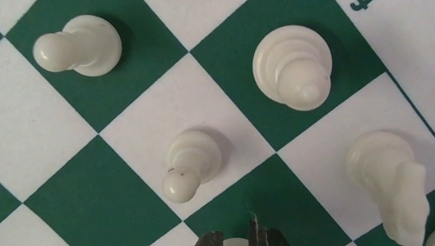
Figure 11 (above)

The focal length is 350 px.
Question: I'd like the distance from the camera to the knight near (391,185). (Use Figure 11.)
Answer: 3.0 inches.

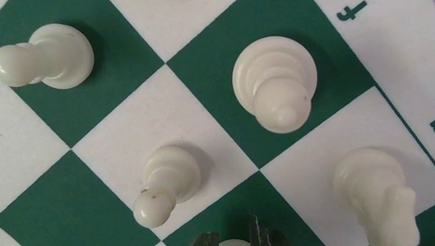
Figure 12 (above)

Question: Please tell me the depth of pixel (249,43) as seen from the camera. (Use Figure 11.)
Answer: 3.7 inches.

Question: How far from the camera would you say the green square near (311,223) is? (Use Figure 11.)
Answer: 4.1 inches.

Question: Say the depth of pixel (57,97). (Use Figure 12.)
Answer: 3.8 inches.

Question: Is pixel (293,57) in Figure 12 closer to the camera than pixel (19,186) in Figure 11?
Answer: Yes.

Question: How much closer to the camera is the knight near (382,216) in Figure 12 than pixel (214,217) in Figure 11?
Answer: 1.5 inches.

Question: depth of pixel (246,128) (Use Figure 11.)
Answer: 3.9 inches.

